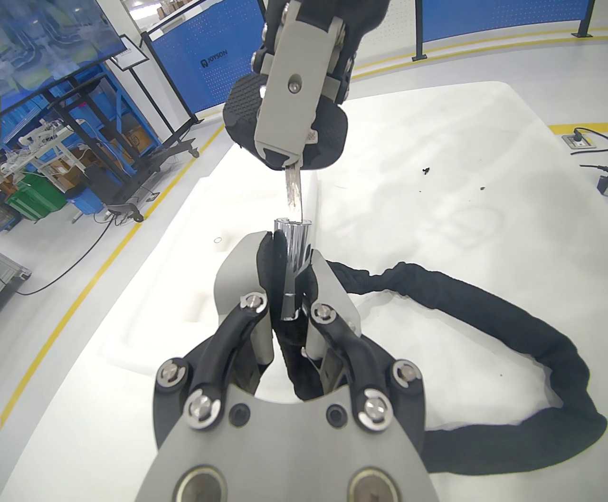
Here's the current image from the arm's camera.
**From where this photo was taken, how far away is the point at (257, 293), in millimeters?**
~94 mm

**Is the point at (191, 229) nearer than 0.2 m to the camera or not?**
No

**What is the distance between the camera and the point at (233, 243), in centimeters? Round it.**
~29 cm

